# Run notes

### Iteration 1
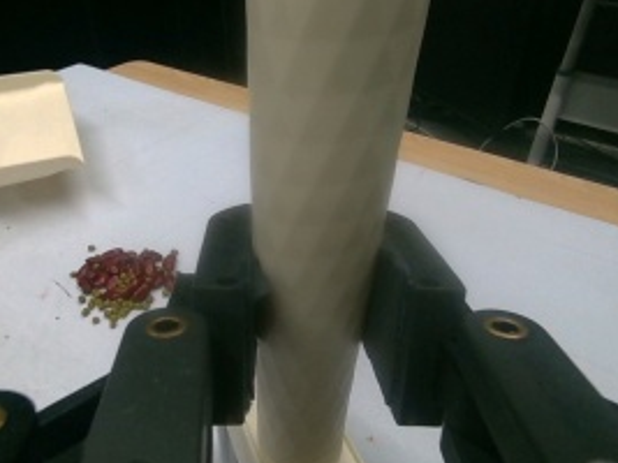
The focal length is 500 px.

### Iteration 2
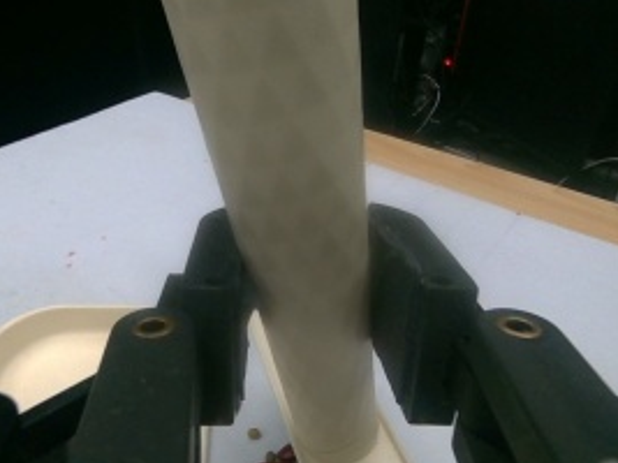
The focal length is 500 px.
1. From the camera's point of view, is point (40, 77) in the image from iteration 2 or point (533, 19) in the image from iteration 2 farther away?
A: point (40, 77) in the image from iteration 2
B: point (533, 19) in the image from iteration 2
B
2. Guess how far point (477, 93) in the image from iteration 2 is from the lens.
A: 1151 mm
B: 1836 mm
B
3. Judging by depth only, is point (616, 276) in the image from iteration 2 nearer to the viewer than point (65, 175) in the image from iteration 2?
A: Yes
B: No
A
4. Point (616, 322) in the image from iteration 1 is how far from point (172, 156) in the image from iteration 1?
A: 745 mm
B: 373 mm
B
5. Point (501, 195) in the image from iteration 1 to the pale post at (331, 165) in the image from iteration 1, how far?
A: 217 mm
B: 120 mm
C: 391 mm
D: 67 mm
C
